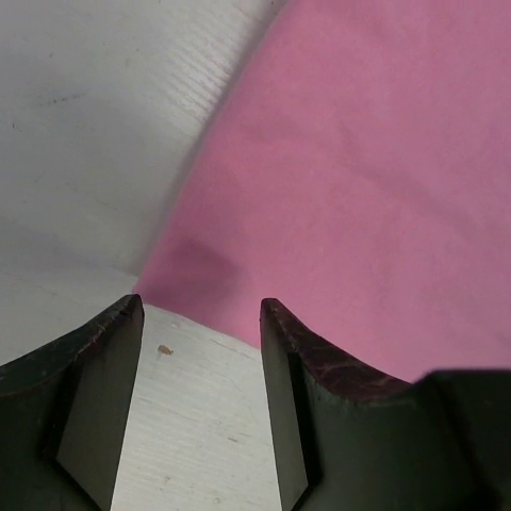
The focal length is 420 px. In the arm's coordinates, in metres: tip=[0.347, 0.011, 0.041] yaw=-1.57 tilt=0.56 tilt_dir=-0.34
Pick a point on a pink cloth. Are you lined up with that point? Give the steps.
Pink cloth: at (375, 186)
Spot straight below the gripper: (189, 278)
Gap right in the image ~ 0.077 m
Gap up in the image ~ 0.036 m
Image right, in the arm's axes = (cos(yaw), sin(yaw)) = (cos(-1.57), sin(-1.57)) = (0.001, -1.000)
Image up, in the arm's axes = (-sin(yaw), cos(yaw)) = (1.000, 0.001)
Move = gap right * image right + gap up * image up = 0.077 * (0.001, -1.000) + 0.036 * (1.000, 0.001) = (0.036, -0.077) m
Target = tip + move = (0.347, 0.011) + (0.036, -0.077) = (0.383, -0.066) m
Length of the move = sqrt(0.036**2 + (-0.077)**2) = 0.085 m
Lined up (within 0.02 m)? 0.085 >= 0.02, so no
